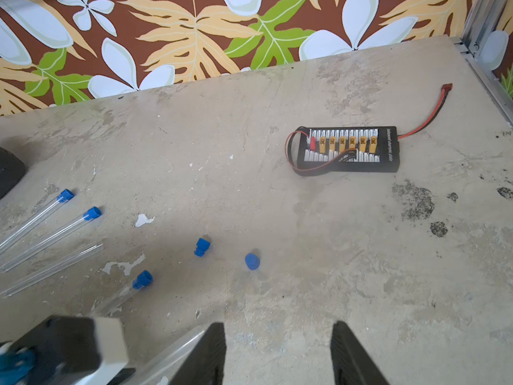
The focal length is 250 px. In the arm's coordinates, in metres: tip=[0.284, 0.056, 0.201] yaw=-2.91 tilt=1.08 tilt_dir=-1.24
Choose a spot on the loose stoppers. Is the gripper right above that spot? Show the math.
Loose stoppers: pixel (203, 246)
Where the gripper would land: (312, 363)
Error right in the picture ≈ -0.131 m
Error up in the picture ≈ 0.119 m
Picture right, in the arm's axes = (cos(yaw), sin(yaw)) = (cos(-2.91), sin(-2.91)) = (-0.973, -0.230)
Picture up, in the arm's axes = (-sin(yaw), cos(yaw)) = (0.230, -0.973)
Move = error right × picture right + error up × picture up = -0.131 × (-0.973, -0.230) + 0.119 × (0.230, -0.973) = (0.155, -0.086) m
Target = tip + move = (0.284, 0.056) + (0.155, -0.086) = (0.439, -0.030) m
Length of the move = √(0.155² + (-0.086)²) = 0.177 m
Lined up (within 0.02 m)? 0.177 ≥ 0.02, so no
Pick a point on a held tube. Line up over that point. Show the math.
Held tube: pixel (173, 353)
Where the gripper would land: (312, 363)
Error right in the picture ≈ -0.153 m
Error up in the picture ≈ 0.008 m
Picture right, in the arm's axes = (cos(yaw), sin(yaw)) = (cos(-2.91), sin(-2.91)) = (-0.973, -0.230)
Picture up, in the arm's axes = (-sin(yaw), cos(yaw)) = (0.230, -0.973)
Move = error right × picture right + error up × picture up = -0.153 × (-0.973, -0.230) + 0.008 × (0.230, -0.973) = (0.151, 0.027) m
Target = tip + move = (0.284, 0.056) + (0.151, 0.027) = (0.435, 0.083) m
Length of the move = √(0.151² + 0.027²) = 0.153 m
Lined up before moving (within 0.02 m)? 0.153 ≥ 0.02, so no
